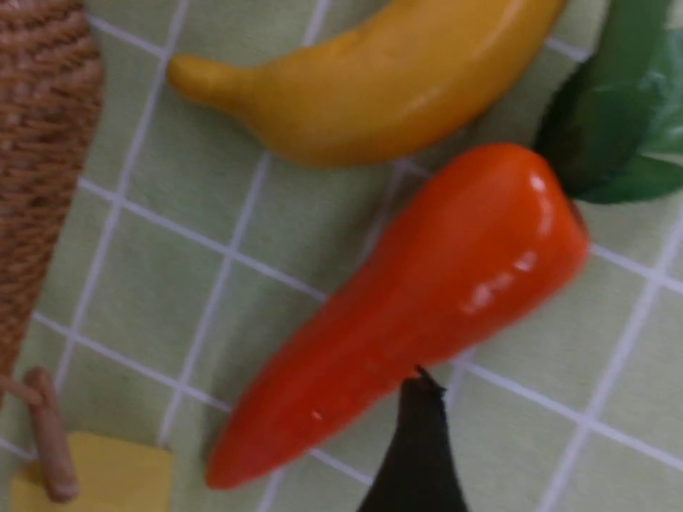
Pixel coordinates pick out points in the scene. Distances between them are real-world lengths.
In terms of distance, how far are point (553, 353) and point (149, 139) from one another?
0.459 ft

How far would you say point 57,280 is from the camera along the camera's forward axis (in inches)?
8.32

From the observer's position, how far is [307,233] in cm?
19.8

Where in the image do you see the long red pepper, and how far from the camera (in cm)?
(423, 298), 15.0 cm

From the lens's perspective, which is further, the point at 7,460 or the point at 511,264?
the point at 7,460

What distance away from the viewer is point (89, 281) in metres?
0.21

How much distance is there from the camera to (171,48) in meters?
0.20

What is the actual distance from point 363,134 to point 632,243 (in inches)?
3.31

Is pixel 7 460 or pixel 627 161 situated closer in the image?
pixel 627 161

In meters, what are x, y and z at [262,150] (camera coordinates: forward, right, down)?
(0.198, -0.024, -0.033)

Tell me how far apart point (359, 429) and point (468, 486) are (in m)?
0.04

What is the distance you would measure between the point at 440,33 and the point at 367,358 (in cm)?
8.0

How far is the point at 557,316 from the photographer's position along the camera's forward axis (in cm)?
18.5

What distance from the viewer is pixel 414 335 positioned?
155mm

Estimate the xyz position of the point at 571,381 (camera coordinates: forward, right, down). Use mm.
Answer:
(185, 66, 36)

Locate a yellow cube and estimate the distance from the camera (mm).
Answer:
[104, 477], 190 mm

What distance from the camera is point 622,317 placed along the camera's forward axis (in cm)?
18.2

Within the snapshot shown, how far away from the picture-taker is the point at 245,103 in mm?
165
